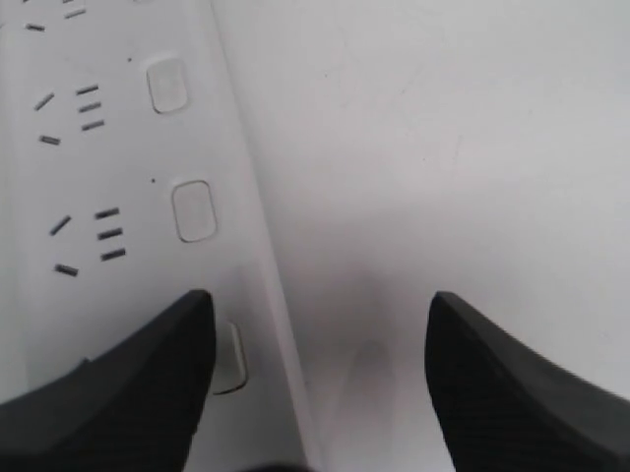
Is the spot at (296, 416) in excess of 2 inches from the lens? yes
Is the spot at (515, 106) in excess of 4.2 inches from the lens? yes
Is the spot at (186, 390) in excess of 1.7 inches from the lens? yes
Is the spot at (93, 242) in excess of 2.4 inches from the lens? yes
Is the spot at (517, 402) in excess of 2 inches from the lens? yes
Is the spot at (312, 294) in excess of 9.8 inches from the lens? no
